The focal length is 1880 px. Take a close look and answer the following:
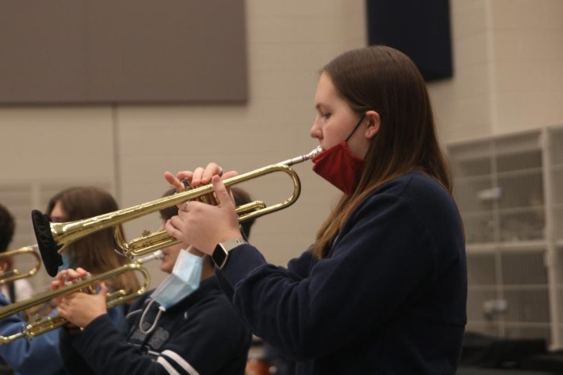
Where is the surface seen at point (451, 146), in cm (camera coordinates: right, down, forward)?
(119, -29, 1320)

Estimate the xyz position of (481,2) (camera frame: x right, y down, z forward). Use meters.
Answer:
(1.42, -1.32, 13.45)

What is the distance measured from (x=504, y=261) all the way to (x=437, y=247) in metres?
9.34

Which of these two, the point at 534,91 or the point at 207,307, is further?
the point at 534,91

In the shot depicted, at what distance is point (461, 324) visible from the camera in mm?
3409

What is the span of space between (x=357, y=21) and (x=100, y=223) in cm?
1127

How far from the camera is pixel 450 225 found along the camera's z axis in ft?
10.9

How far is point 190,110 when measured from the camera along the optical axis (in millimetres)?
15090

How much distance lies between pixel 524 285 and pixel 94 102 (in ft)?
13.4

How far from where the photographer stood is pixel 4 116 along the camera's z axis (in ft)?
47.3

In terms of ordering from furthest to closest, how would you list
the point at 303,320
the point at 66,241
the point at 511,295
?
the point at 511,295, the point at 66,241, the point at 303,320

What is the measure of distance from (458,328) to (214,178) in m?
0.66

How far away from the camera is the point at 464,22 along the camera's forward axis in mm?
13761

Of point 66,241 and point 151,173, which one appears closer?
point 66,241

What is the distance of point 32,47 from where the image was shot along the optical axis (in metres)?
14.3

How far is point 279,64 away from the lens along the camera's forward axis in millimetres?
15523

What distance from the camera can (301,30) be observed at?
1563 centimetres

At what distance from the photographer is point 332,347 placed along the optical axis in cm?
320

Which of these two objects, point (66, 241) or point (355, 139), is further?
point (66, 241)

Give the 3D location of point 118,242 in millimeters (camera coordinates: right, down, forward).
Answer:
(-385, 131, 4448)

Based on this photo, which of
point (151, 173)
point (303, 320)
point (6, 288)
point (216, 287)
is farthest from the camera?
point (151, 173)

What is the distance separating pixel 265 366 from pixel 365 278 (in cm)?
728

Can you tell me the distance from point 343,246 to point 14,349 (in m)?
2.51
